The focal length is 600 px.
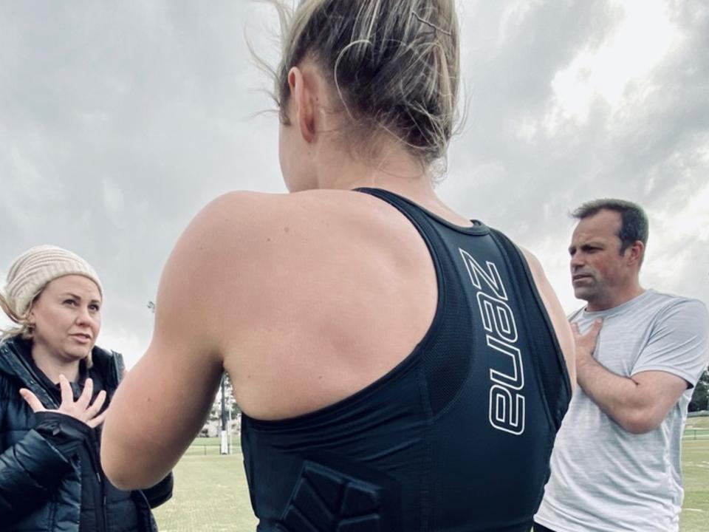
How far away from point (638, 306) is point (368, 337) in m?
3.34

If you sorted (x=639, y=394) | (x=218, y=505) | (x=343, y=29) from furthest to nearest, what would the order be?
(x=218, y=505), (x=639, y=394), (x=343, y=29)

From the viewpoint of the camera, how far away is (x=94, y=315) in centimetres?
327

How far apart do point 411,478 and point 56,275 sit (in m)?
2.82

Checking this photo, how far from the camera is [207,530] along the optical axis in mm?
10782

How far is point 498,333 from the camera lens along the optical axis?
111cm

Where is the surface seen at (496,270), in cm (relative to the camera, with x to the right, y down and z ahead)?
(28, 1, 122)

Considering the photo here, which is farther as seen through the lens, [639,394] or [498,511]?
[639,394]

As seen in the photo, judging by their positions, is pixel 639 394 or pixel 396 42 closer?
pixel 396 42

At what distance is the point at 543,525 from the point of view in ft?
11.9

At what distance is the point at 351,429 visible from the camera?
3.00 feet

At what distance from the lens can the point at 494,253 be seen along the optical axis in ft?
4.13

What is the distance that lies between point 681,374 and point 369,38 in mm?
3046

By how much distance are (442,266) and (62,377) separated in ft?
7.85

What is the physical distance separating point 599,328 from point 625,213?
0.82 metres

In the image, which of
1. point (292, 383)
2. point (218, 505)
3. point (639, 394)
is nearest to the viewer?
point (292, 383)

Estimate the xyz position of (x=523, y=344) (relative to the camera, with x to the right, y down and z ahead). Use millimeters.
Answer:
(321, 150, 1170)

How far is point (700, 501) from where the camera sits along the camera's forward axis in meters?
13.9

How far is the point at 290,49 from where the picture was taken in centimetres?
125

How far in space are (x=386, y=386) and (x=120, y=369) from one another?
281 cm

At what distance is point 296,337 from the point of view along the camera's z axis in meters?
0.93

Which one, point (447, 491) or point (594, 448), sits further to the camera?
point (594, 448)

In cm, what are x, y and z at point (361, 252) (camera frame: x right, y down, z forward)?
(1, -2, 100)
